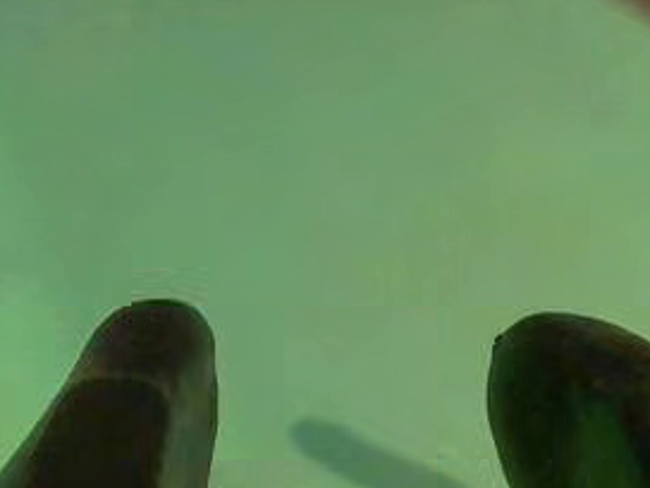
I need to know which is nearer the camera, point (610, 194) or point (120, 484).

point (120, 484)

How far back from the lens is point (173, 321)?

9.6 centimeters

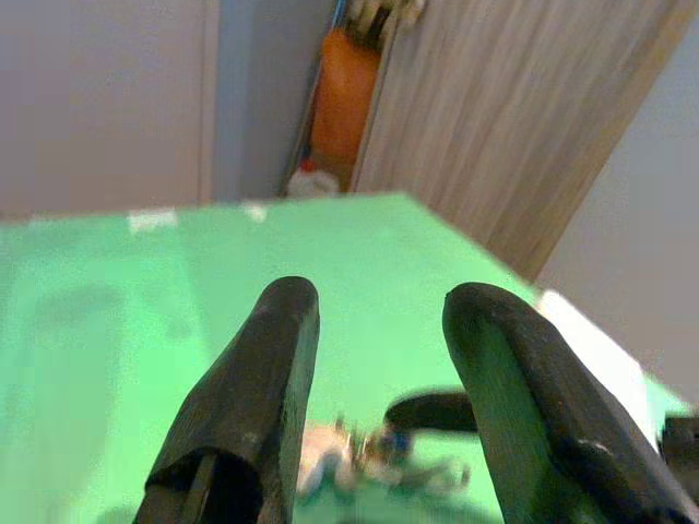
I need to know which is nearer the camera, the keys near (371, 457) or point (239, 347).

point (239, 347)

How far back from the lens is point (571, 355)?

6.9 centimeters

